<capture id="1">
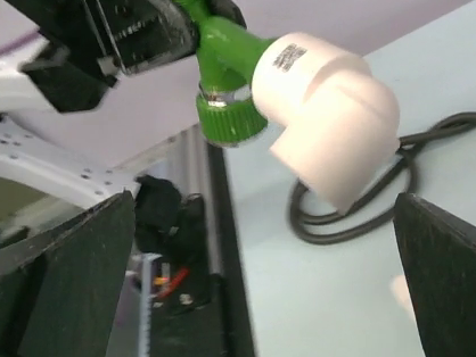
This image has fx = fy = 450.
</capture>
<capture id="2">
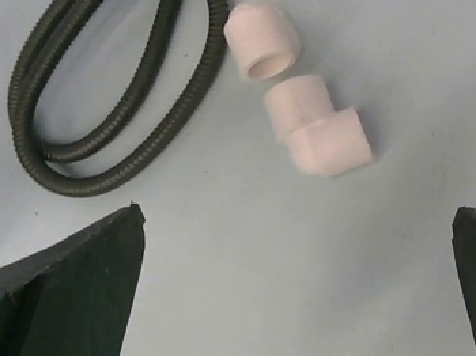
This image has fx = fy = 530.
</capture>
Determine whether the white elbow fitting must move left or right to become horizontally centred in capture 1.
left
